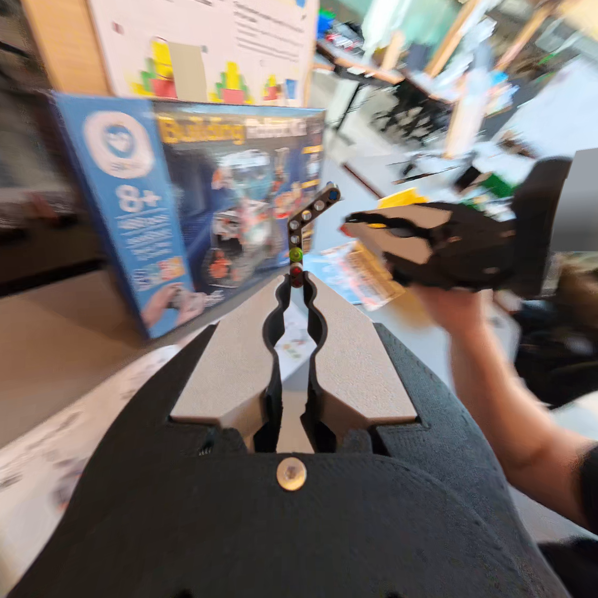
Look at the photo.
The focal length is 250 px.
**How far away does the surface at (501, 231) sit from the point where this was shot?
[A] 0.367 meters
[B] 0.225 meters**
[B]

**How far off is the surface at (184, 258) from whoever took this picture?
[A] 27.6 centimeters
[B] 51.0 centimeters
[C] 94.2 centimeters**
[A]

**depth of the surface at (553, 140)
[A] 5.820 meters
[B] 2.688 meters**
[B]

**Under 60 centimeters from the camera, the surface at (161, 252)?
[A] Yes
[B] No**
[A]

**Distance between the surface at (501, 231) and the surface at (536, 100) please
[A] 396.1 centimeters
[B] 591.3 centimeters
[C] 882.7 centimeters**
[A]

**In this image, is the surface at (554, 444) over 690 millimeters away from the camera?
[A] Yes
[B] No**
[B]

